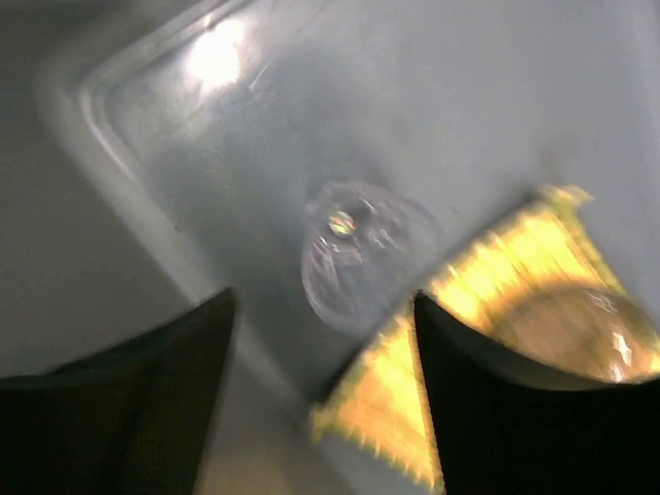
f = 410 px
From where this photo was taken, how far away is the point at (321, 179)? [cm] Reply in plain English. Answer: I'd say 23.2 cm.
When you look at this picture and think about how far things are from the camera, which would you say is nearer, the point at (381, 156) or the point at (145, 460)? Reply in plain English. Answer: Should be the point at (145, 460).
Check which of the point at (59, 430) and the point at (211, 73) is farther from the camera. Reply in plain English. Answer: The point at (211, 73) is deeper.
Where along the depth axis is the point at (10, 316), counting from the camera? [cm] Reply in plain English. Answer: It's 22.6 cm away.
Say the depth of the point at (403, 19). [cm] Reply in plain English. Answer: About 21.0 cm.
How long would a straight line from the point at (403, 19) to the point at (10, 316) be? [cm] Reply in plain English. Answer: 27.1 cm
